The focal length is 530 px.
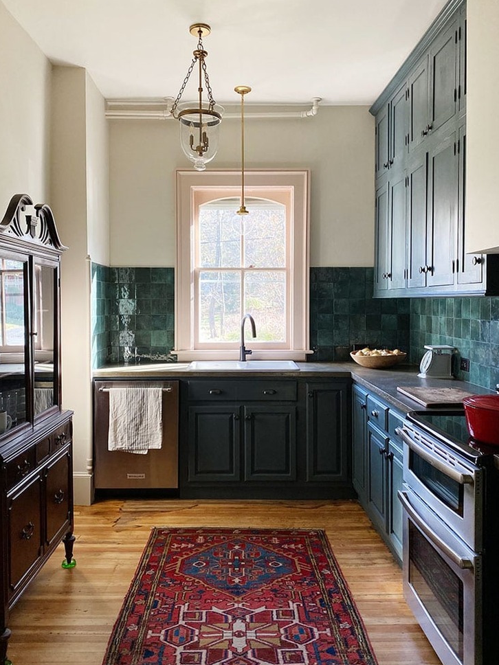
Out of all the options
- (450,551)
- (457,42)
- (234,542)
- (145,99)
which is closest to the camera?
(450,551)

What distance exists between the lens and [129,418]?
3.62 metres

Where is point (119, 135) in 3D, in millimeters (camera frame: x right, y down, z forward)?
(-1013, -1540, 4146)

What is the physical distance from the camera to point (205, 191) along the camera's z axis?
4.24 meters

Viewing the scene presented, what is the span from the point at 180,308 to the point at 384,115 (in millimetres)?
2080

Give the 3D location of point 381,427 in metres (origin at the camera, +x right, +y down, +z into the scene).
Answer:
(0.72, 0.52, 2.93)

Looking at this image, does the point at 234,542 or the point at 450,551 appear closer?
the point at 450,551

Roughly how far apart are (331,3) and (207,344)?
2.48m

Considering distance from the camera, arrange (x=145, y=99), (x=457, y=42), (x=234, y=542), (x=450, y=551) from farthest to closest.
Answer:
(x=145, y=99), (x=234, y=542), (x=457, y=42), (x=450, y=551)

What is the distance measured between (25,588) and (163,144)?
3.21 metres

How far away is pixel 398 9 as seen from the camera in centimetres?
277

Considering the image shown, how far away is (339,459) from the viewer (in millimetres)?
3691

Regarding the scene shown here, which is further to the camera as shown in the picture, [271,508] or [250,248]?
[250,248]

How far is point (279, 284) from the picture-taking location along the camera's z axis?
14.1ft

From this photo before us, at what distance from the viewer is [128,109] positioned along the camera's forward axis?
13.3 ft

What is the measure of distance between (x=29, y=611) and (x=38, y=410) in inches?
35.1

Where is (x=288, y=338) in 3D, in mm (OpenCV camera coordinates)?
(310, 46, 4262)

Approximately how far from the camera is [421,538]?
215 cm

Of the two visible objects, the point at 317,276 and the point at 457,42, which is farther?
the point at 317,276

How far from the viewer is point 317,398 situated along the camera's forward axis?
367cm

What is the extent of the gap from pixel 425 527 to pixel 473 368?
1.34 m

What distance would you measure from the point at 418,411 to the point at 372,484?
0.95 metres

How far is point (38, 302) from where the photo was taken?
253cm
